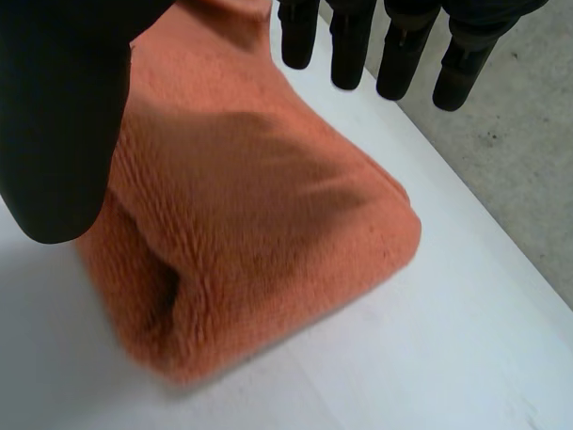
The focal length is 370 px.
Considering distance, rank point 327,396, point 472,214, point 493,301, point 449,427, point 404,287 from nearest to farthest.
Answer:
point 327,396
point 449,427
point 404,287
point 493,301
point 472,214

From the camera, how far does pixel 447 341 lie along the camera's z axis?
0.25 m

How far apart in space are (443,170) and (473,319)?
0.31m

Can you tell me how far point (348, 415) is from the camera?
0.527ft

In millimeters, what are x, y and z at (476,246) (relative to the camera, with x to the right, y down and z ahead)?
(220, 36, 430)

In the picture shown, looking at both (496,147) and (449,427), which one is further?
(496,147)

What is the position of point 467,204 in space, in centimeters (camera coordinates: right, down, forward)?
(25.5, -1.5, 52.5)

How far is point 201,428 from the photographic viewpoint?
0.393 feet

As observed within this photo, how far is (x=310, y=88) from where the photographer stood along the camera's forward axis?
0.39m

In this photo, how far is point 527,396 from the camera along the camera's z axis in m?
0.28

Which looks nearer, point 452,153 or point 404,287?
point 404,287

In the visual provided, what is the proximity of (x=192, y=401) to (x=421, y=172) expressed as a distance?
41.8cm

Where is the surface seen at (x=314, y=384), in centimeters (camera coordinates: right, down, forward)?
(1.2, 7.3, 15.9)

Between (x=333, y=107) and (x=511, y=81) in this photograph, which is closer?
(x=333, y=107)

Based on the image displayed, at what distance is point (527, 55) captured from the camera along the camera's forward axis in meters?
0.53

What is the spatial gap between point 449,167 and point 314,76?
0.31 metres

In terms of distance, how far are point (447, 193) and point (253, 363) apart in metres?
0.42

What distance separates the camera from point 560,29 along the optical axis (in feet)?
1.67

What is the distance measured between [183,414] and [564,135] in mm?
616

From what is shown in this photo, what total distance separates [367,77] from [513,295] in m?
0.40

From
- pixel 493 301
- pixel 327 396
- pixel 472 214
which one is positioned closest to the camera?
pixel 327 396

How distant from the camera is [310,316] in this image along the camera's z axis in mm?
175

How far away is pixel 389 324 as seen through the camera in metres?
0.22
